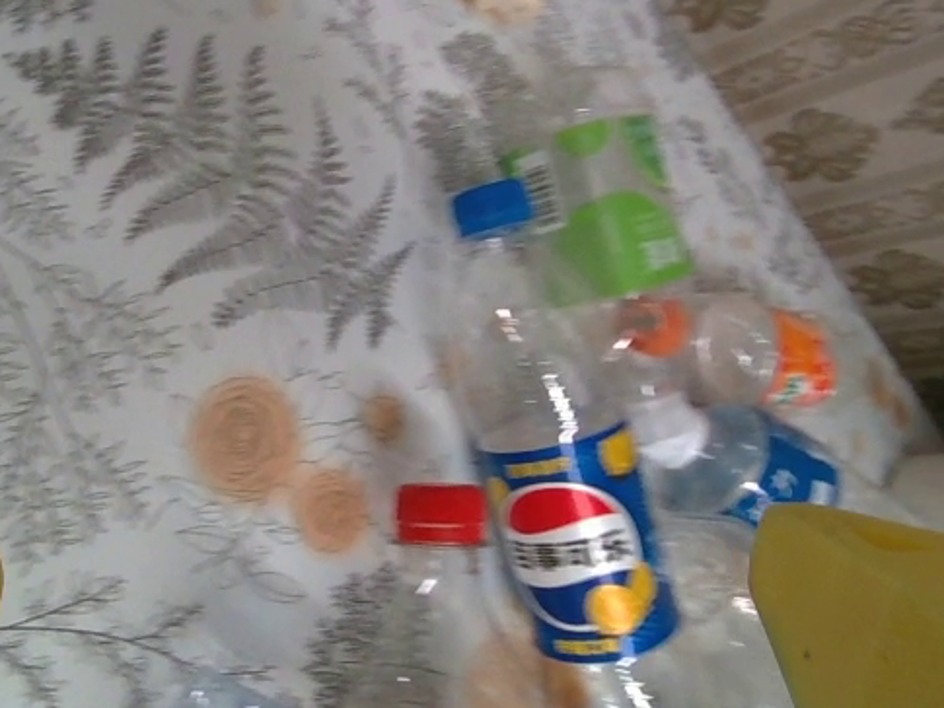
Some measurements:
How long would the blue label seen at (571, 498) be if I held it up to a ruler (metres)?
about 0.075 metres
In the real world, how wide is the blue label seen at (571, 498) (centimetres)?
about 5.2 centimetres
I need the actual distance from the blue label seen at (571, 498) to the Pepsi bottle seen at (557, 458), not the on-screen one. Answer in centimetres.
about 1.5 centimetres
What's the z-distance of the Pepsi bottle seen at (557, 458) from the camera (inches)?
about 10.3 inches
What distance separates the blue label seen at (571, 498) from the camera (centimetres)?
about 25.9 centimetres
